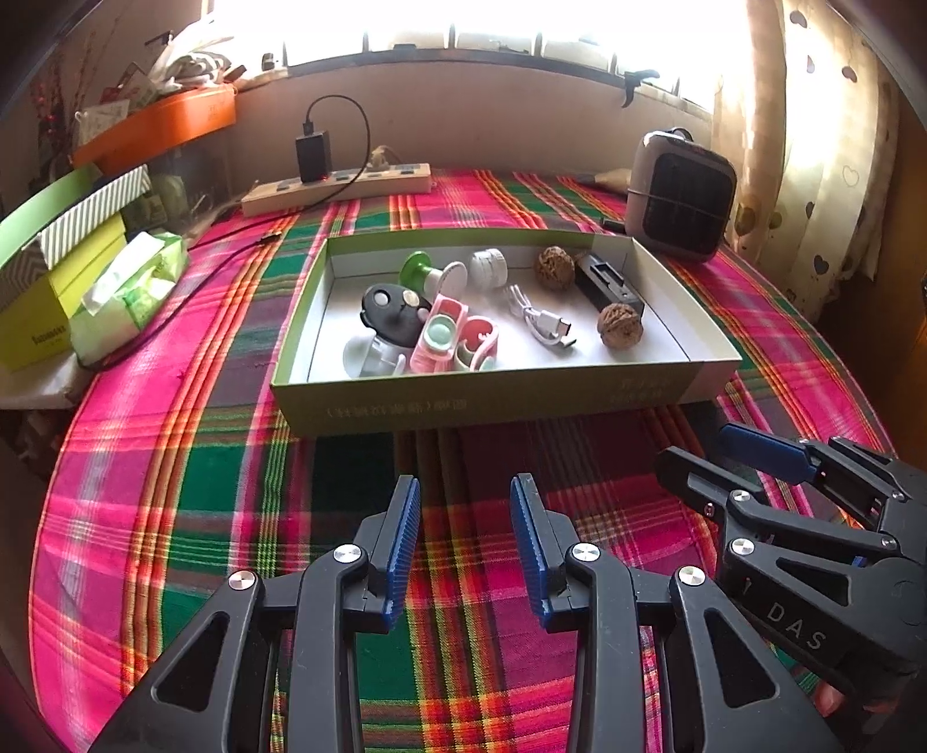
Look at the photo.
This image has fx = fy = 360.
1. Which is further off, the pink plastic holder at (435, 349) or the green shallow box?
Farther: the green shallow box
